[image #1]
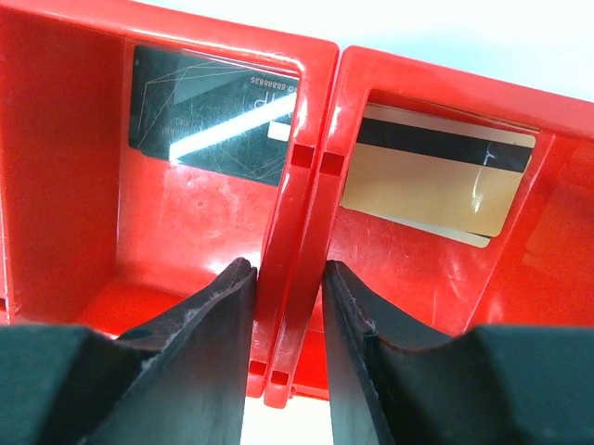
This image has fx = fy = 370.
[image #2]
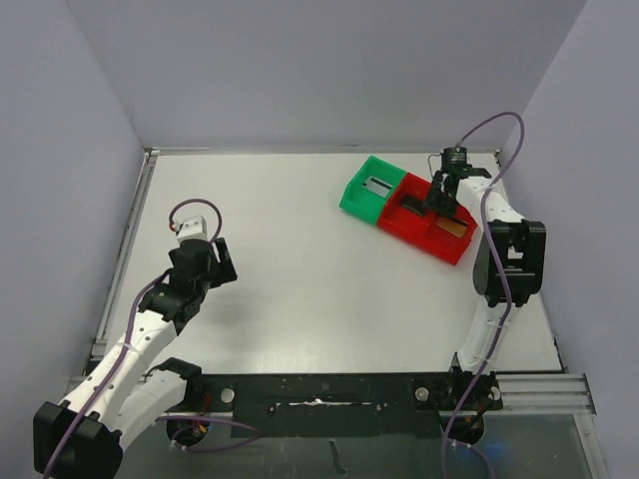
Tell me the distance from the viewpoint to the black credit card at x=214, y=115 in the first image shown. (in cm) around 19.4 centimetres
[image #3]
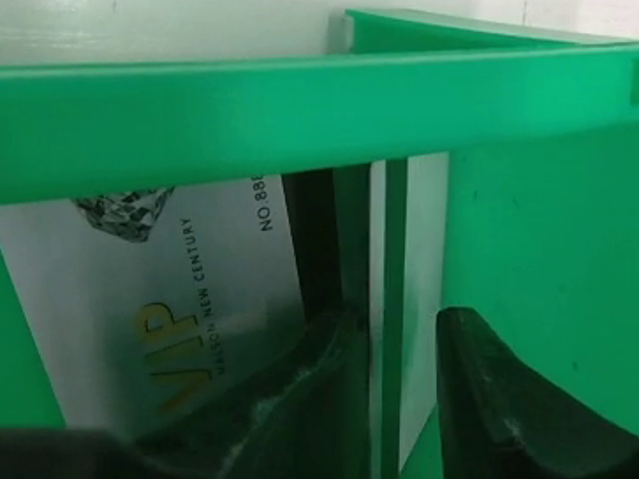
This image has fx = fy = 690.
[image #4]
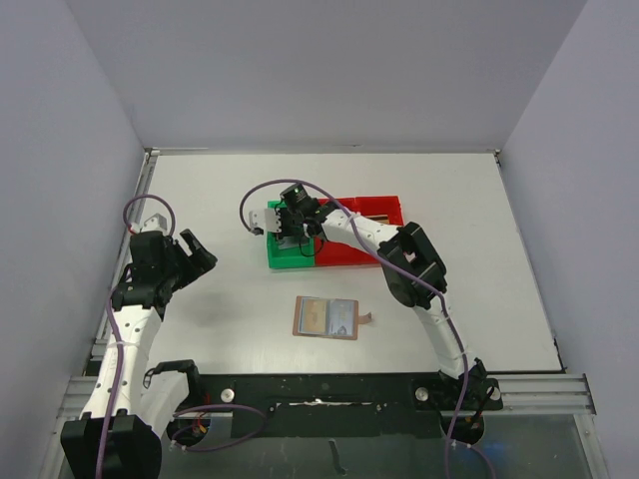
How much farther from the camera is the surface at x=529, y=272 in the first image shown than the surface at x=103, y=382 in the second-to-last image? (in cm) 4.3 centimetres
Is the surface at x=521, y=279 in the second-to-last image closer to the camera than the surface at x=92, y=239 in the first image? yes
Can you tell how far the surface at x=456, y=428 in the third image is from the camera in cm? around 9.7 centimetres
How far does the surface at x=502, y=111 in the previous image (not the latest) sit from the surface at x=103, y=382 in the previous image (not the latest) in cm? around 10.5 centimetres
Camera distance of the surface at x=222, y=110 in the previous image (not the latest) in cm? around 6.6 centimetres
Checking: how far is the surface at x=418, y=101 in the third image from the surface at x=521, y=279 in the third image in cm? around 8.8 centimetres
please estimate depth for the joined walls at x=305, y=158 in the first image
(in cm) around 11.7 centimetres
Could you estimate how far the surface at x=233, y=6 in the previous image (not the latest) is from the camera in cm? around 13.9 centimetres
